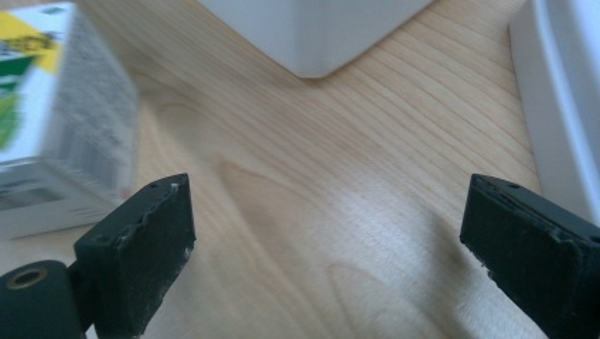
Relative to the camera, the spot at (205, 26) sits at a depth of 16.3 cm.
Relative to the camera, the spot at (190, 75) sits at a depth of 14.7 cm.
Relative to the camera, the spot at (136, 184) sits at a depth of 12.2 cm.
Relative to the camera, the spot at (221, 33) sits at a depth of 15.9 cm.
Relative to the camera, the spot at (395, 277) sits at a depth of 10.1 cm.
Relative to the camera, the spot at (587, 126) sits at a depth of 10.2 cm.
